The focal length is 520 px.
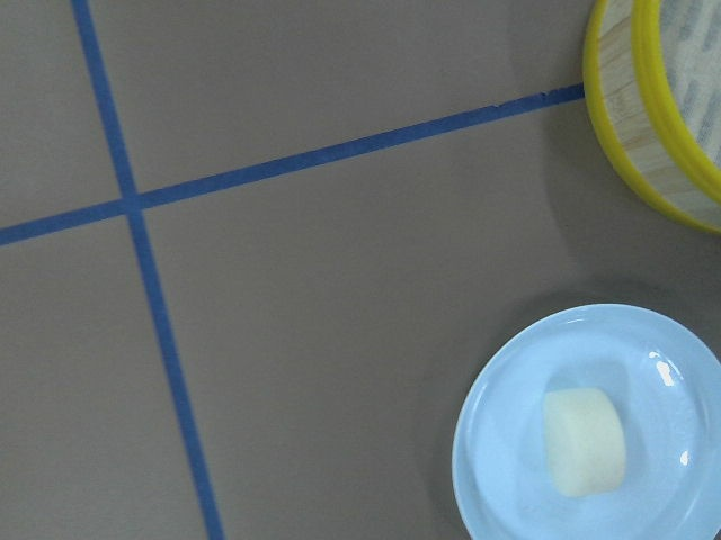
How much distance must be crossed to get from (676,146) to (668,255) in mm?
91

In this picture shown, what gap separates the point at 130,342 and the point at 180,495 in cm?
10.1

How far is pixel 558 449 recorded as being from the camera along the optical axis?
315 millimetres

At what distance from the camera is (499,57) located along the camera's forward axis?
13.04 inches

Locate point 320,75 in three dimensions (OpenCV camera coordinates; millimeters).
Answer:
(-25, -122, 325)

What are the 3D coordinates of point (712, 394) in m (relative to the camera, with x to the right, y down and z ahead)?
(0.222, 0.077, 0.328)

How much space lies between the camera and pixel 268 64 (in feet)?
1.060

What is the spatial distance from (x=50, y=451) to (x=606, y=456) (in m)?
0.331

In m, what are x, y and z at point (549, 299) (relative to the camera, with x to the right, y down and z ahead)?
(0.121, 0.018, 0.336)

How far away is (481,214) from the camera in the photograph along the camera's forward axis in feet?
1.091

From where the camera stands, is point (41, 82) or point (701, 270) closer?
point (41, 82)

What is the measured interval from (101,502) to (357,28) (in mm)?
335

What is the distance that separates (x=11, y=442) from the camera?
319 mm

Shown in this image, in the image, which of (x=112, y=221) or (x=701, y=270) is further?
(x=701, y=270)

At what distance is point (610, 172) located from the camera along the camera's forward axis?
1.105 feet

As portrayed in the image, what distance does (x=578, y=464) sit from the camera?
0.301 meters

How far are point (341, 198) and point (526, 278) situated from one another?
0.129 meters

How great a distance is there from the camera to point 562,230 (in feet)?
1.102

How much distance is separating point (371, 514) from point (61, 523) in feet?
0.631

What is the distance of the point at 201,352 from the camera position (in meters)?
0.325
